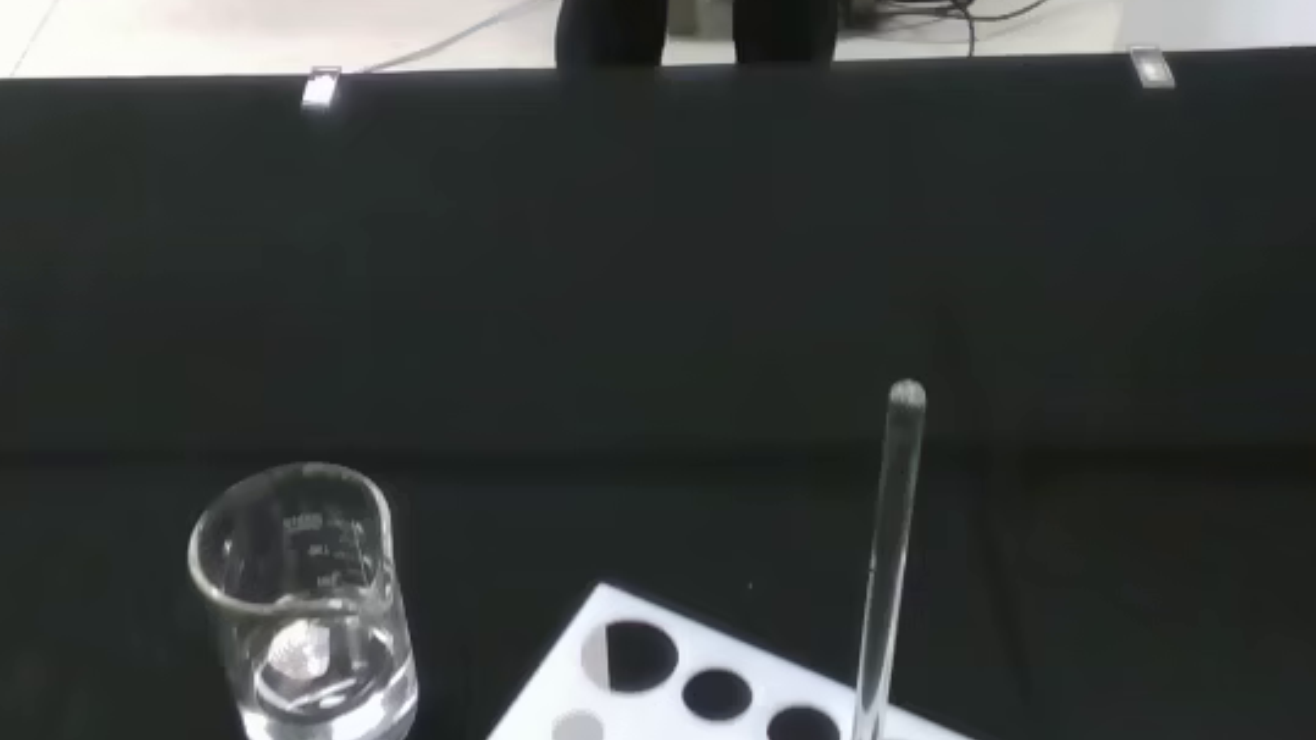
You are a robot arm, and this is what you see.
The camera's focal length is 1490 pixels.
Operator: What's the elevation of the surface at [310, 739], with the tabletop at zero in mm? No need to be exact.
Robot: 25 mm
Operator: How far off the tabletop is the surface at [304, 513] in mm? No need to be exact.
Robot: 76 mm
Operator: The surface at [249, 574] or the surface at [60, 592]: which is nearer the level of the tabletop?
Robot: the surface at [60, 592]
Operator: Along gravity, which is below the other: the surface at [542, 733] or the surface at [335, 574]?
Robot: the surface at [335, 574]
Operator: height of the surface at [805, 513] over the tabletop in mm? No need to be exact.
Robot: 0 mm
